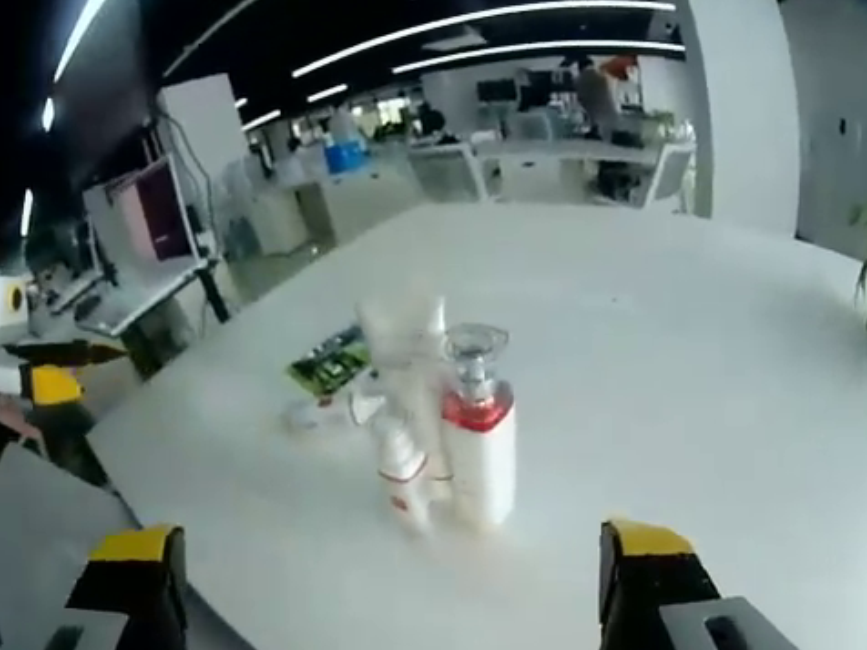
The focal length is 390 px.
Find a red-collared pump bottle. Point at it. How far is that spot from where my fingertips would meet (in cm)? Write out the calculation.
Where the fingertips would meet: at (423, 520), depth ~ 12.8 cm
Red-collared pump bottle: at (479, 401), depth ~ 21.4 cm
Forward = object depth - fingertip depth = 21.4 - 12.8 = 8.6 cm
Right of the fingertips ~ 3.9 cm
Down from the fingertips ~ -3.3 cm
Distance = sqrt(forward**2 + right**2 + down**2) = sqrt(8.6**2 + 3.9**2 + (-3.3)**2) = 10.0 cm
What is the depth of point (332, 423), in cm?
43.0
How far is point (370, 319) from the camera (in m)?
0.24
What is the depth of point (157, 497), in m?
0.38
